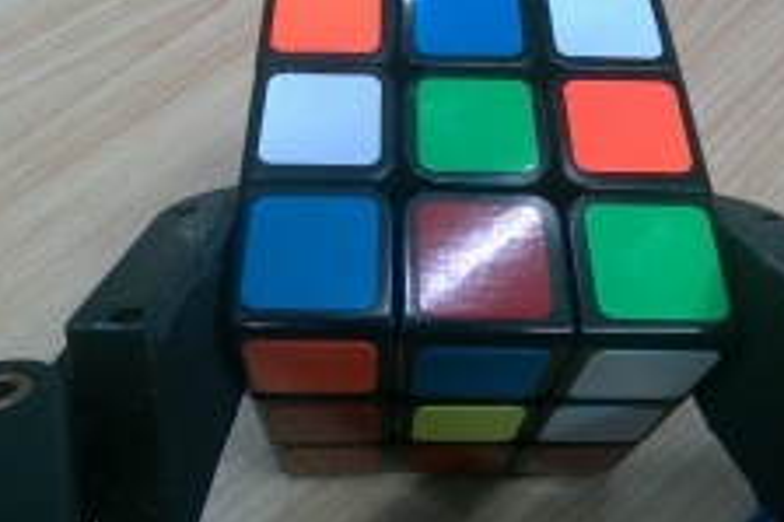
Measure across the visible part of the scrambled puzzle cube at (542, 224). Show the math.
True size ≈ 5.1 cm
Endpoints: (239, 224), (712, 224)
Apparent size = 712 − 239 = 473 px
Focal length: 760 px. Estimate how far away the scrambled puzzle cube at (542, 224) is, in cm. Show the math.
Distance from the camera = focal length × true size ÷ apparent size = 760 × 5.1 ÷ 473 = 8.2 cm
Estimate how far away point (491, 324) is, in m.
0.07
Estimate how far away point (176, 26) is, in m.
0.18
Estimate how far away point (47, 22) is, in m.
0.18
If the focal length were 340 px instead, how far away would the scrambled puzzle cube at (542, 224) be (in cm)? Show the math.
Distance from the camera = focal length × true size ÷ apparent size = 340 × 5.1 ÷ 473 = 3.7 cm
